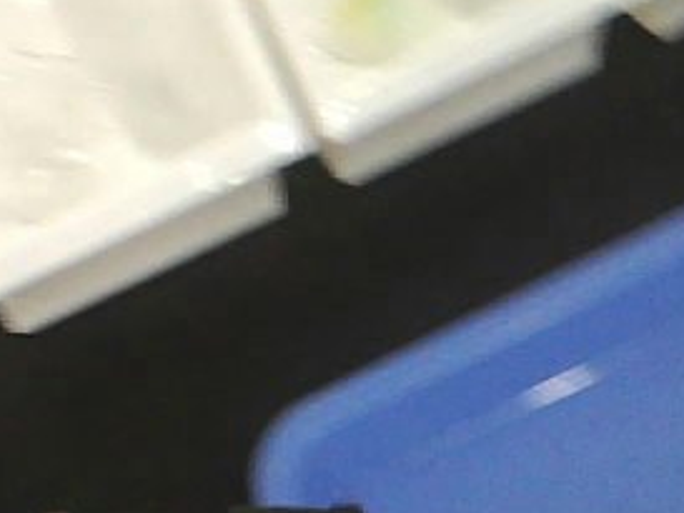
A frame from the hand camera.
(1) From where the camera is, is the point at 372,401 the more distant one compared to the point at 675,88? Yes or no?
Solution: no
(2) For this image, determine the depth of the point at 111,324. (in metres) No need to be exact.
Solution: It's about 0.52 metres away.
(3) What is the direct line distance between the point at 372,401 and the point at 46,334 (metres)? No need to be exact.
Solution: About 0.16 metres, straight-line.
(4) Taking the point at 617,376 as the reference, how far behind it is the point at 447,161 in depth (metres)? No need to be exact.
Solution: The point at 447,161 sits 0.09 metres further back.
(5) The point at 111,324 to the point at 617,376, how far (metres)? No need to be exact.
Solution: About 0.20 metres.
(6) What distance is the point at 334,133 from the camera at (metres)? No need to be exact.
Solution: About 0.49 metres from the camera.
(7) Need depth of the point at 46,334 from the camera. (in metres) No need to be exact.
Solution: Somewhere near 0.52 metres.
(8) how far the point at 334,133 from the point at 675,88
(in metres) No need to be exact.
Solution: Somewhere around 0.17 metres.
